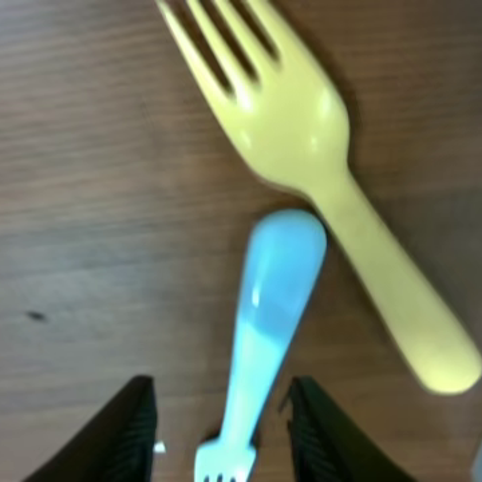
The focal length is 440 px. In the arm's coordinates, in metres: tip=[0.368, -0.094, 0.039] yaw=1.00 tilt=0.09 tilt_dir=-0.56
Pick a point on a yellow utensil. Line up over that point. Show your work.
Yellow utensil: pixel (281, 114)
Where the gripper would land: (225, 266)
Gap right in the picture ≈ 0.013 m
Gap up in the picture ≈ 0.050 m
Picture right, in the arm's axes = (cos(yaw), sin(yaw)) = (cos(1.00), sin(1.00)) = (0.540, 0.841)
Picture up, in the arm's axes = (-sin(yaw), cos(yaw)) = (-0.841, 0.540)
Move = gap right × picture right + gap up × picture up = 0.013 × (0.540, 0.841) + 0.050 × (-0.841, 0.540) = (-0.035, 0.038) m
Goal = tip + move = (0.368, -0.094) + (-0.035, 0.038) = (0.333, -0.056) m
Length of the move = √((-0.035)² + 0.038²) = 0.052 m
Lined up before moving (within 0.02 m)? 0.052 ≥ 0.02, so no
